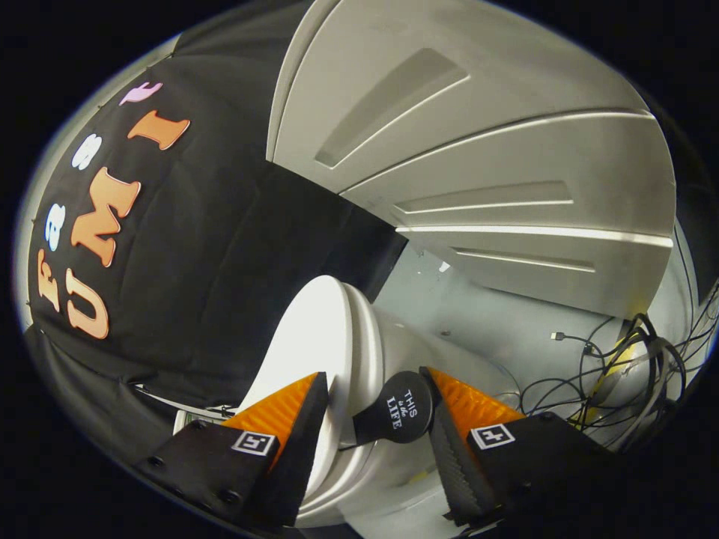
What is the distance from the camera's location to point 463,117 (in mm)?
112

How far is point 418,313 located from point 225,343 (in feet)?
3.065

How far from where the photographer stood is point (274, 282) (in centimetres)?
102.0

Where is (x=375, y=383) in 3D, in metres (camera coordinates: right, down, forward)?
(0.010, 0.088, 0.146)

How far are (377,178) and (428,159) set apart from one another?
0.098 m

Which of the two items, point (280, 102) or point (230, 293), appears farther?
point (230, 293)

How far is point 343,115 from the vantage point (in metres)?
0.168

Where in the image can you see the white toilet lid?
(314, 337)

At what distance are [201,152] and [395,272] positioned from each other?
3.090 ft

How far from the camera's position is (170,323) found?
82.6 cm

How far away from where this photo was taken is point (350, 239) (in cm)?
112.0

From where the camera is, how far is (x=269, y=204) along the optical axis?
89.0 cm

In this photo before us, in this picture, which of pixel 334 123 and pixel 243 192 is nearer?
pixel 334 123

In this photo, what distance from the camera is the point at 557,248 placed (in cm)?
18.1

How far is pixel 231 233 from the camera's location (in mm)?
860

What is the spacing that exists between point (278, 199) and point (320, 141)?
74.1cm

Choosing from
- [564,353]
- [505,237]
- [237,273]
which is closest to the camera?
[505,237]

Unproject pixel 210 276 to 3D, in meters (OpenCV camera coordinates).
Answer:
(-0.629, 0.031, 0.874)
